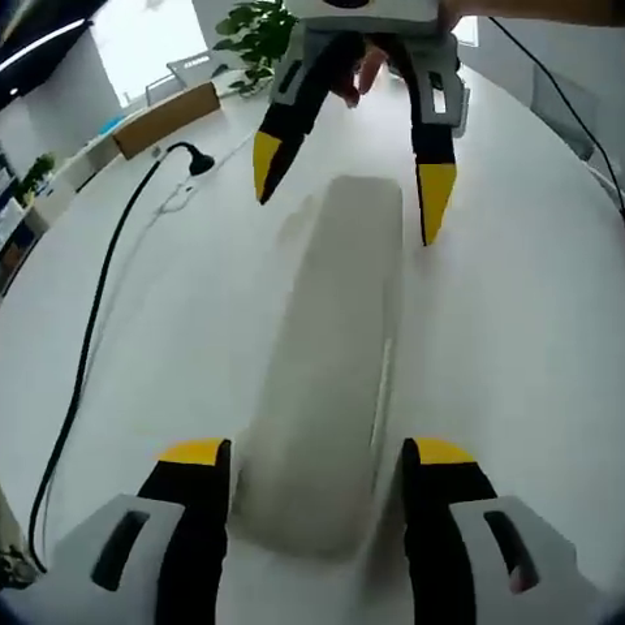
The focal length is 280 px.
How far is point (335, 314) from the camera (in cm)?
16.2
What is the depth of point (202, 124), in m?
0.478
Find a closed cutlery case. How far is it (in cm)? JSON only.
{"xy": [324, 378], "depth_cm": 14.2}
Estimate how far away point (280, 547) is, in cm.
9.7
